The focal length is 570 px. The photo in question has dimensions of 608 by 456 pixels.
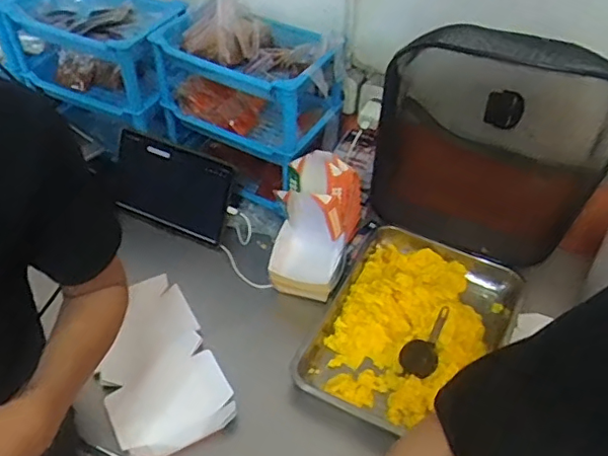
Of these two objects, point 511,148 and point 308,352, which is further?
point 511,148

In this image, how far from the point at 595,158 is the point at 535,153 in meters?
0.146

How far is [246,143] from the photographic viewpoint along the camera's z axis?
3.407ft

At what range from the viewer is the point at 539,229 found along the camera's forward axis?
1.194m

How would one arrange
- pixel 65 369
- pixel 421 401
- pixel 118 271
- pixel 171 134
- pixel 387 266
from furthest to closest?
pixel 171 134, pixel 387 266, pixel 421 401, pixel 118 271, pixel 65 369

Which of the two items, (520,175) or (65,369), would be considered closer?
(65,369)

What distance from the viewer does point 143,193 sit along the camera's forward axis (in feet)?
3.639

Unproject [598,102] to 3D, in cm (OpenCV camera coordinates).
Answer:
(41.1, -17.5, 79.1)

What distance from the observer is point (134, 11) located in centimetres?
112.6

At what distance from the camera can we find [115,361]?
0.890 meters

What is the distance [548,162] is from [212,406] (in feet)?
2.454

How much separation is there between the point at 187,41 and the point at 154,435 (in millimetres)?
682

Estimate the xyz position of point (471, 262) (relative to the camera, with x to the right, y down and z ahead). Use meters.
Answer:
(0.311, 0.065, 1.052)

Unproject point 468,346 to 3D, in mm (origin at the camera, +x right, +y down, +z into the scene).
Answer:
(273, 196, 941)

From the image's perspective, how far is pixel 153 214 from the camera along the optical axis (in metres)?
1.111

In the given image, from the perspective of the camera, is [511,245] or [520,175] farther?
[511,245]

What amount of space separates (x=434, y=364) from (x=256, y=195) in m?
0.481

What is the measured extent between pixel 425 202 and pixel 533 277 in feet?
0.984

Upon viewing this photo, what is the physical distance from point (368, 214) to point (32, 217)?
722 millimetres

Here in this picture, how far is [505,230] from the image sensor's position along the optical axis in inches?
48.30

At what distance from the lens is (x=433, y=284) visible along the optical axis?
1009 millimetres

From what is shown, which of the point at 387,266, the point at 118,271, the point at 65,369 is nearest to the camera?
the point at 65,369

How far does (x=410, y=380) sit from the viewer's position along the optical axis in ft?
2.874
